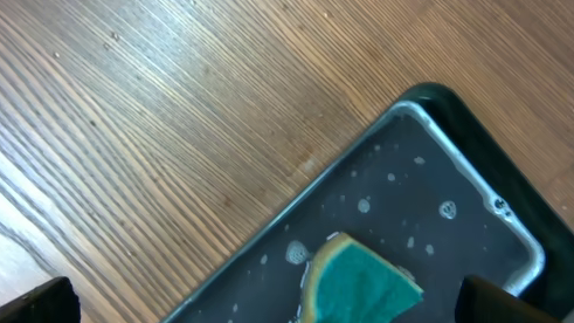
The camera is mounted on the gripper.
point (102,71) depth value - 255 mm
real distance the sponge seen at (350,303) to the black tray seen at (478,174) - 134 mm
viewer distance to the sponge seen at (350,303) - 250 mm
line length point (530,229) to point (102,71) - 330 mm
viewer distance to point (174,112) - 262 mm
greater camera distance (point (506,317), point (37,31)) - point (37,31)
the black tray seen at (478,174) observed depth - 285 mm
